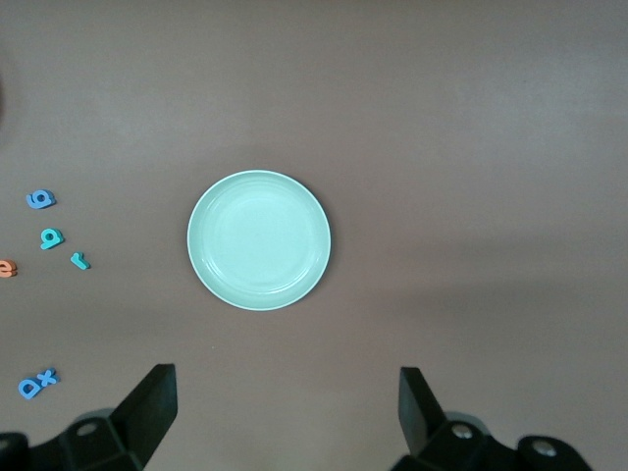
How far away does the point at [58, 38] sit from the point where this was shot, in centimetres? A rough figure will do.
The camera is 51 centimetres from the point at [58, 38].
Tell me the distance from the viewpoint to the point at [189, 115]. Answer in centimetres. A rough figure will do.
Approximately 52 centimetres.
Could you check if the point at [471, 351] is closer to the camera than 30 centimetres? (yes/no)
no
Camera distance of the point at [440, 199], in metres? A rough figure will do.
It's about 0.54 metres away.
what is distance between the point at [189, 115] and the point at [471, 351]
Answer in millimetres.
Looks like 538 millimetres.
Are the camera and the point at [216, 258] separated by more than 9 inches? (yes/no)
yes
